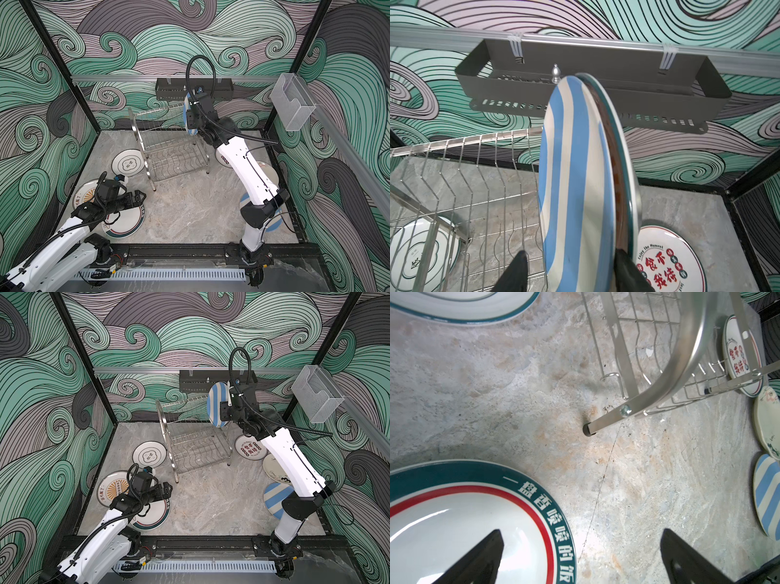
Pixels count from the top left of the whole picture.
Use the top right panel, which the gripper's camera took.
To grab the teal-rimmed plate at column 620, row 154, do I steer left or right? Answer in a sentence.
The teal-rimmed plate at column 620, row 154 lies to the gripper's right.
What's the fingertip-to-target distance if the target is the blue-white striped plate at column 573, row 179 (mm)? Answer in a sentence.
Right now, the blue-white striped plate at column 573, row 179 is 64 millimeters from the gripper tips.
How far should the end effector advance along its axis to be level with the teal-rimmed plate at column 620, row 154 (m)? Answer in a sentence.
The forward offset of the teal-rimmed plate at column 620, row 154 from the gripper's fingertips along the approach axis is 0.022 meters.
